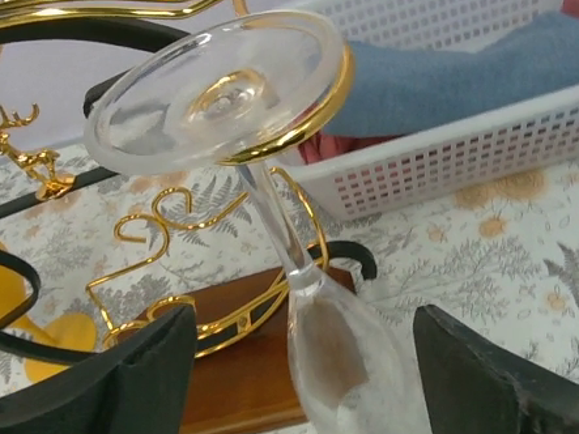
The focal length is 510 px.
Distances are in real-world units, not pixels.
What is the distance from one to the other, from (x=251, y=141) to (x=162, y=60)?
0.055 m

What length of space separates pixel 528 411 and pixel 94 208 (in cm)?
58.8

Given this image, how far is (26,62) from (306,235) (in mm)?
440

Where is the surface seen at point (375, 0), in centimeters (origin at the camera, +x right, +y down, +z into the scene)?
(8.9, -22.2, 53.6)

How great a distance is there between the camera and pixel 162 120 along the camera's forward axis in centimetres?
13.6

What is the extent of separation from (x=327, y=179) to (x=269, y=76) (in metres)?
0.245

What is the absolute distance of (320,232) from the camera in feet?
1.122

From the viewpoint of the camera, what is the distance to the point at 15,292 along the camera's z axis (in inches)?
15.59

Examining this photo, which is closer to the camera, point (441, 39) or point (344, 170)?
point (344, 170)

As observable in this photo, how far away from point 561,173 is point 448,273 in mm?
137

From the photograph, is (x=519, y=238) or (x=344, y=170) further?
(x=519, y=238)

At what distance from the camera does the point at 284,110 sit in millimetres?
124

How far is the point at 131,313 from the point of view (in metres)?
0.476

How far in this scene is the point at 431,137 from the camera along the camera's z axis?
35.2 cm

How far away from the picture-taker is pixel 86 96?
0.242 m

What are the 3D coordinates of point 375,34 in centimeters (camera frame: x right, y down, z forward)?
(9.2, -19.3, 55.3)

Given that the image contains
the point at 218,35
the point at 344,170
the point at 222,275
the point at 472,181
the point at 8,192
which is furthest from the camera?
the point at 8,192

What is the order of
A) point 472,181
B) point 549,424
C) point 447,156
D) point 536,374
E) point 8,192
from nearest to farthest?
1. point 549,424
2. point 536,374
3. point 447,156
4. point 472,181
5. point 8,192

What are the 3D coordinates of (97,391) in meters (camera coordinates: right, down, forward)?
(-0.032, 0.029, 0.085)

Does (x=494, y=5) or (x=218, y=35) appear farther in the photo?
(x=494, y=5)

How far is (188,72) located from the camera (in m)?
0.151

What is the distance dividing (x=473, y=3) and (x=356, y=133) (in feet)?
0.860

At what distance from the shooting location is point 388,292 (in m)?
0.405
